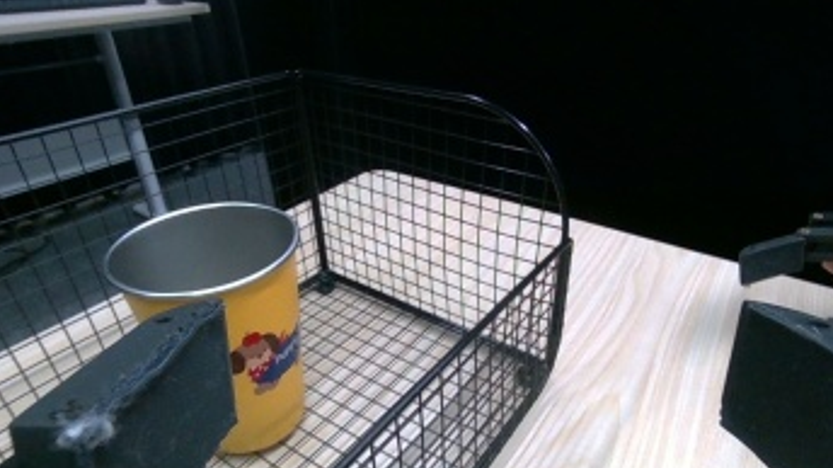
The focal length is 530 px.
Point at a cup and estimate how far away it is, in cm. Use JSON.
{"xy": [207, 253], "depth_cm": 28.0}
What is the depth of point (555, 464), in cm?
28.6
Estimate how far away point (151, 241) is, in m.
0.258
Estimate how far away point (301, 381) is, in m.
0.289
